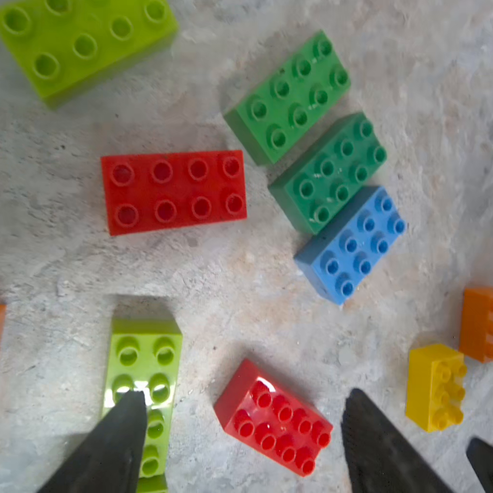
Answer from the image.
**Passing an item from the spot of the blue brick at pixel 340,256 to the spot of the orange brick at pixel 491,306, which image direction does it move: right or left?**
Right.

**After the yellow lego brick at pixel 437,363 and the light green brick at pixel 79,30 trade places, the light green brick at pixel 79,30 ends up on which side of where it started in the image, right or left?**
Right.

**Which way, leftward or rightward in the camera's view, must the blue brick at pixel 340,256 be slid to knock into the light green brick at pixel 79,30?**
Leftward.

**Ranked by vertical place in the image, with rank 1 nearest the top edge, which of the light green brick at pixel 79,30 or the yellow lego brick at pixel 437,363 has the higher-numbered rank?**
The yellow lego brick.

